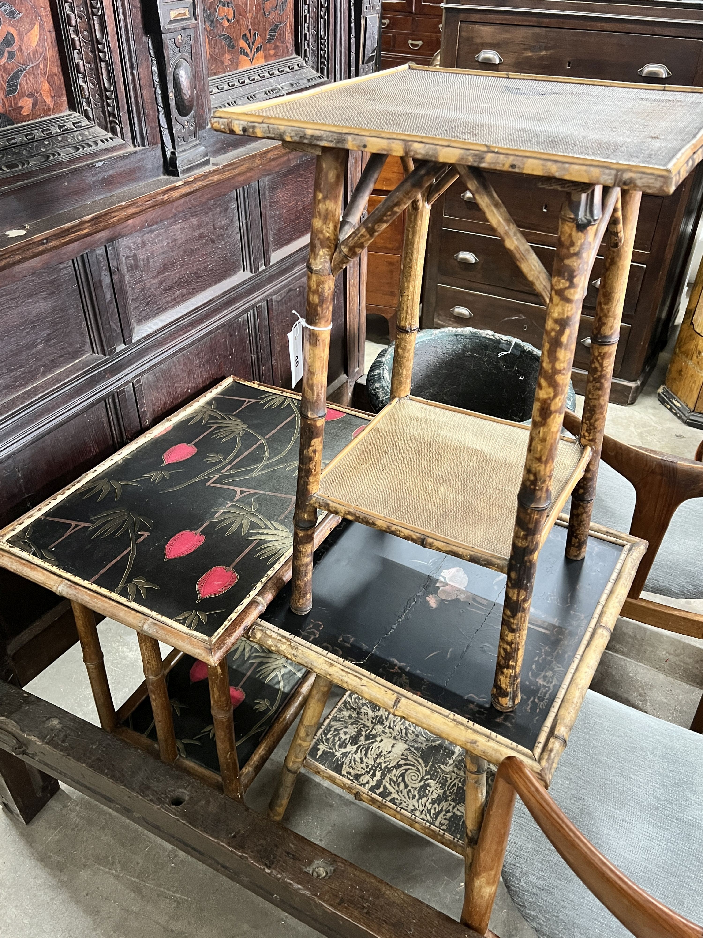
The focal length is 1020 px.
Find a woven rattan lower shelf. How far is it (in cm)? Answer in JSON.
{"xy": [442, 478], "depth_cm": 127.7}
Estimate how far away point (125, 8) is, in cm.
140.5
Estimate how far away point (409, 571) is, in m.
1.39
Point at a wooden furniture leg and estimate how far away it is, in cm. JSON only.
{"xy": [544, 438], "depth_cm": 103.9}
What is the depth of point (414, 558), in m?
1.41
